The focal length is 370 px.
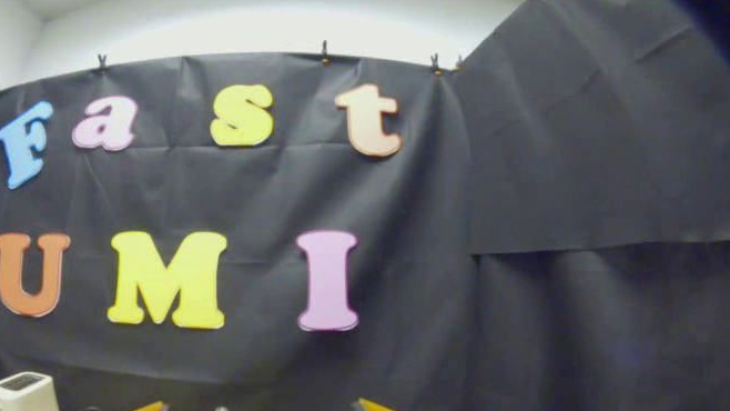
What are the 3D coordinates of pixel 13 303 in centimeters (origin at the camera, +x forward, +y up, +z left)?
(65.4, -29.8, 106.5)

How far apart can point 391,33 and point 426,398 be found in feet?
4.869

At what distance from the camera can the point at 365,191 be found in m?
1.047

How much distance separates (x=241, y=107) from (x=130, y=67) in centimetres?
51.2

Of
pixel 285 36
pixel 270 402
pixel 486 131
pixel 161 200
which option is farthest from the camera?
pixel 285 36

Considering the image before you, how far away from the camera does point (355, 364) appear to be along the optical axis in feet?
2.978

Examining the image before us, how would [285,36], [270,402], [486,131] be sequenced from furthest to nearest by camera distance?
1. [285,36]
2. [486,131]
3. [270,402]

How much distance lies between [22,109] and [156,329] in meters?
1.136

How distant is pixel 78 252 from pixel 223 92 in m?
0.755

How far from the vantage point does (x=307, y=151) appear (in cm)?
104.8

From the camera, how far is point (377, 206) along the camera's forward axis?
1025 millimetres

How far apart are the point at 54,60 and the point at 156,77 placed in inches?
28.23

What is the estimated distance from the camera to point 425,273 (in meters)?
1.012

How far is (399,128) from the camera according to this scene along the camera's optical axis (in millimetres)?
1141

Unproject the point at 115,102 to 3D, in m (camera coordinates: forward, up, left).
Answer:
(0.983, 0.462, 0.816)

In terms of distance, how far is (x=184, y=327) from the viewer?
0.829m

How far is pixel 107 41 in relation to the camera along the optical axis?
3.814 ft

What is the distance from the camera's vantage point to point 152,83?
3.397 ft

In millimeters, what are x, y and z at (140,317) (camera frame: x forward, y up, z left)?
(802, -345, 620)

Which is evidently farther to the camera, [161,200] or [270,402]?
[161,200]

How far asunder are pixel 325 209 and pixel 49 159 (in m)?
0.966

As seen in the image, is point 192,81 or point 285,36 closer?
point 192,81

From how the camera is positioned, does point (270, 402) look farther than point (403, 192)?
No
